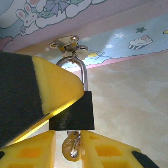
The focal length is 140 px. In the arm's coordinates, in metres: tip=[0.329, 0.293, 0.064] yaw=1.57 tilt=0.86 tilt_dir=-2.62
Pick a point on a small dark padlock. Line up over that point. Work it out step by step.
Small dark padlock: at (75, 111)
Going straight down, the gripper lands at: (72, 136)
Gap right in the picture ≈ 0.006 m
Gap up in the picture ≈ 0.017 m
Picture right, in the arm's axes = (cos(yaw), sin(yaw)) = (cos(1.57), sin(1.57)) = (0.001, 1.000)
Picture up, in the arm's axes = (-sin(yaw), cos(yaw)) = (-1.000, 0.001)
Move = gap right × picture right + gap up × picture up = 0.006 × (0.001, 1.000) + 0.017 × (-1.000, 0.001) = (-0.017, 0.006) m
Goal = tip + move = (0.329, 0.293) + (-0.017, 0.006) = (0.312, 0.299) m
Length of the move = √((-0.017)² + 0.006²) = 0.018 m
Lined up before the move (within 0.02 m)? 0.018 < 0.02, so yes
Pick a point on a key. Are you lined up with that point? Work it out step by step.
Key: at (70, 148)
Going straight down, the gripper lands at: (72, 136)
Gap right in the picture ≈ -0.003 m
Gap up in the picture ≈ -0.009 m
Picture right, in the arm's axes = (cos(yaw), sin(yaw)) = (cos(1.57), sin(1.57)) = (0.001, 1.000)
Picture up, in the arm's axes = (-sin(yaw), cos(yaw)) = (-1.000, 0.001)
Move = gap right × picture right + gap up × picture up = -0.003 × (0.001, 1.000) + (-0.009) × (-1.000, 0.001) = (0.009, -0.003) m
Goal = tip + move = (0.329, 0.293) + (0.009, -0.003) = (0.338, 0.290) m
Length of the move = √(0.009² + (-0.003)²) = 0.009 m
Lined up (within 0.02 m)? 0.009 < 0.02, so yes
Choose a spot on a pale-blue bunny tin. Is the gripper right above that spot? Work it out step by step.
Pale-blue bunny tin: at (130, 39)
Going straight down, the gripper lands at: (72, 136)
Gap right in the picture ≈ 0.045 m
Gap up in the picture ≈ 0.069 m
Picture right, in the arm's axes = (cos(yaw), sin(yaw)) = (cos(1.57), sin(1.57)) = (0.001, 1.000)
Picture up, in the arm's axes = (-sin(yaw), cos(yaw)) = (-1.000, 0.001)
Move = gap right × picture right + gap up × picture up = 0.045 × (0.001, 1.000) + 0.069 × (-1.000, 0.001) = (-0.069, 0.045) m
Goal = tip + move = (0.329, 0.293) + (-0.069, 0.045) = (0.260, 0.338) m
Length of the move = √((-0.069)² + 0.045²) = 0.082 m
Lined up (within 0.02 m)? 0.082 ≥ 0.02, so no
